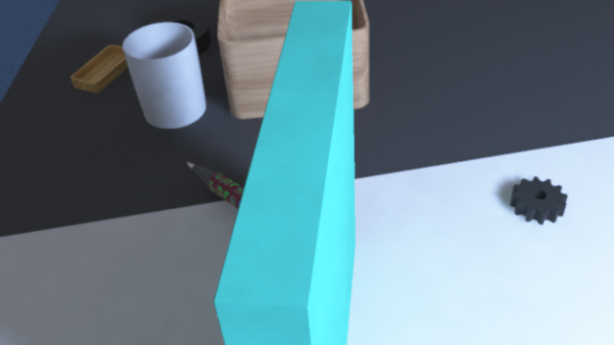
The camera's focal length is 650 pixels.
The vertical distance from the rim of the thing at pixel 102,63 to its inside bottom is 0.3 in.
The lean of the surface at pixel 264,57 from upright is 0°.
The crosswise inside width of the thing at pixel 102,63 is 1.1 in.
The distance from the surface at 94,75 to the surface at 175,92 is 5.4 in.
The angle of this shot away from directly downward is 48°.
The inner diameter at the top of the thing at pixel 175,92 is 2.3 in.
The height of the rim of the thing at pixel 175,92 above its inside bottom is 2.6 in.
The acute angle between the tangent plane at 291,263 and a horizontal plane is 0°.
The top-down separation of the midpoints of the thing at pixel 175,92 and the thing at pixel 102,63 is 4.1 in.
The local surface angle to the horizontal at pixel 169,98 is 88°.
